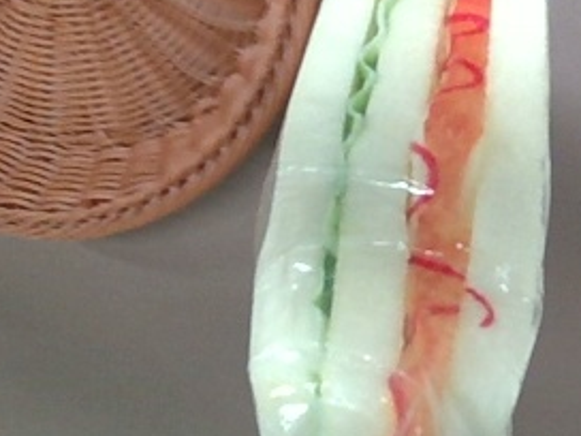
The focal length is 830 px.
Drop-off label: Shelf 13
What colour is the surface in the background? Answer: Grey
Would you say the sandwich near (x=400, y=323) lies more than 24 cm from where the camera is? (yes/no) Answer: no
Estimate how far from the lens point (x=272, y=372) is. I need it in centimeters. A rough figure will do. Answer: around 14 cm
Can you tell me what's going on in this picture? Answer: A sandwich with white bread and layers of green and orange-red filling stands out on the right, in a shiny clear wrapper. Part of a brown woven basket shows in the upper left, and the background is a plain grey surface.
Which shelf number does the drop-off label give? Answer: The label gives shelf 13.
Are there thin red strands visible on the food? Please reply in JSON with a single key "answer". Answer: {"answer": "yes"}
